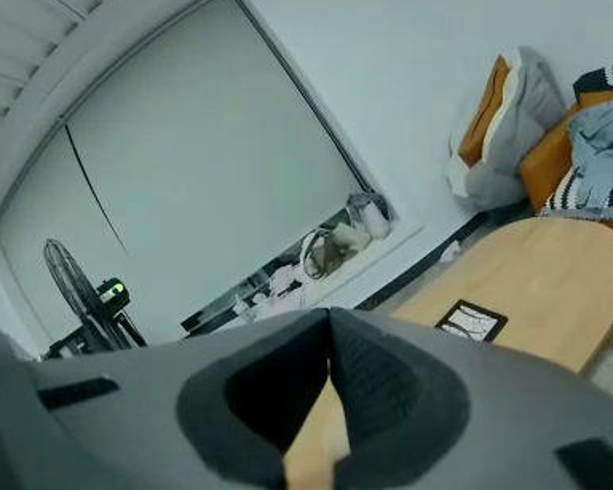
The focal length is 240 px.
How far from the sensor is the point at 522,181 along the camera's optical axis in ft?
2.56

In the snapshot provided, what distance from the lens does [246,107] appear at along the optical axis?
1436 mm

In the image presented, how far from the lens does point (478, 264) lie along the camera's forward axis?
0.65 metres

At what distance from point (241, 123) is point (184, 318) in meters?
1.51

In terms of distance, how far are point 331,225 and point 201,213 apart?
888 millimetres

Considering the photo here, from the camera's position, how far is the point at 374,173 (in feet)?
4.41

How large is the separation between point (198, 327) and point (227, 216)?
92.1 cm

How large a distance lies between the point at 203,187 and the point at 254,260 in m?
0.61

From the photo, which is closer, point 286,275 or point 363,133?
point 363,133

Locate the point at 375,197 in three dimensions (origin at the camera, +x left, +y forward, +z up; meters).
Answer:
(-0.429, 1.429, 0.289)

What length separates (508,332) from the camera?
16.70 inches

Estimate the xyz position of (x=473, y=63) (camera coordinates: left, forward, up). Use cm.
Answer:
(-108.3, 106.0, 113.9)

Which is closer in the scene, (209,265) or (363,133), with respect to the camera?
(363,133)

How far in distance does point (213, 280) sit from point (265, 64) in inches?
61.69

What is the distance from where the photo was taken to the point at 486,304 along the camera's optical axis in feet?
1.71

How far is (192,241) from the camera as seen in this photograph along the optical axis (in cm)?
165.5

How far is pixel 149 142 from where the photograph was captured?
146.4 cm

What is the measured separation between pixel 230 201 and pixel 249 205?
0.13 meters

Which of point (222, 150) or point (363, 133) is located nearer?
point (363, 133)

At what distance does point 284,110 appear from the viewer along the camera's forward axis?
4.776ft

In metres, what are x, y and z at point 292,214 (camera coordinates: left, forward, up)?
(0.094, 1.644, 0.204)
